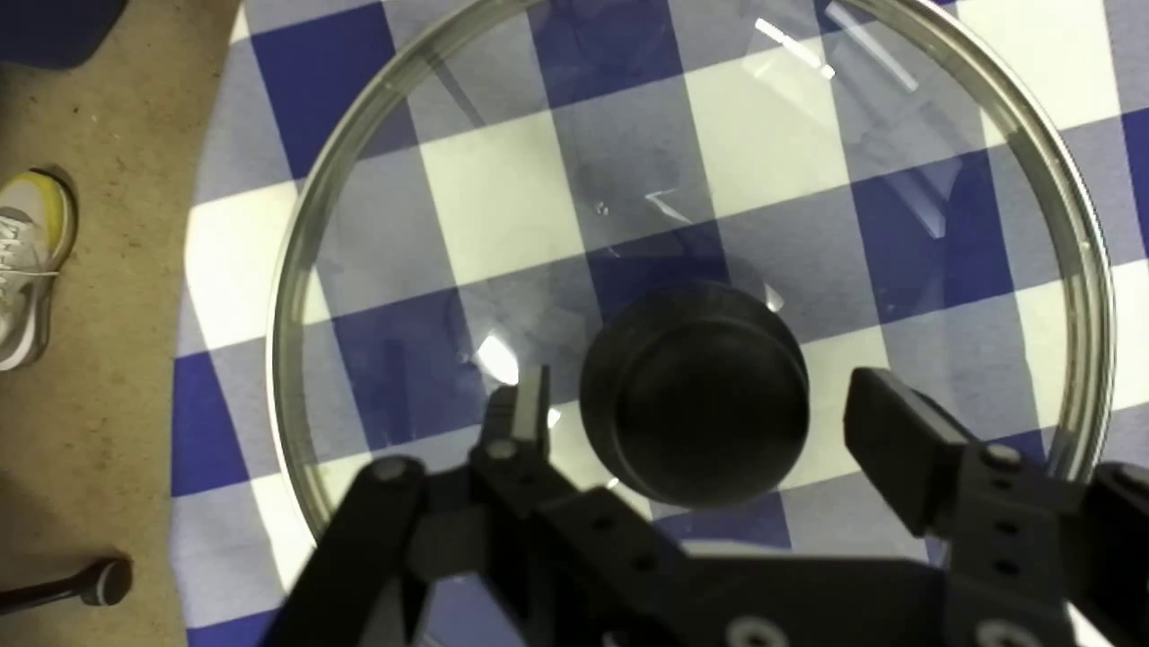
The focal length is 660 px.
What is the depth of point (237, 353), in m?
0.207
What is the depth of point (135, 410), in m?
0.946
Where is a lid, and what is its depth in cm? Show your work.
Location: (592, 154)
Endpoints: (284, 253), (1109, 287)
Apparent size = √((1109 - 284)² + (287 - 253)²) = 826 px
True size ≈ 24.4 cm
Distance = focal length × true size / apparent size = 660 × 24.4 / 826 = 19.5 cm
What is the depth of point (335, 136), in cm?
19.0
